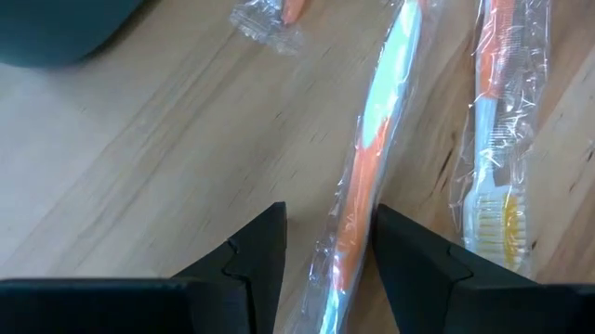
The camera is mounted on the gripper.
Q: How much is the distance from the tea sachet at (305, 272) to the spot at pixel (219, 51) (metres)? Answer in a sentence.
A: I can't find the tea sachet in this picture.
